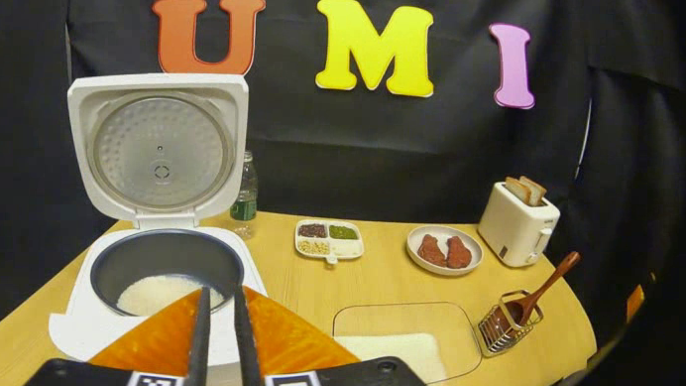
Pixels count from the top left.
| the white rice cooker located at 96,308 distance to camera | 23cm |
| distant one of the wooden table located at 374,283, the divided dish located at 329,239 | The divided dish |
| depth reading for the point at 262,159 | 82cm |
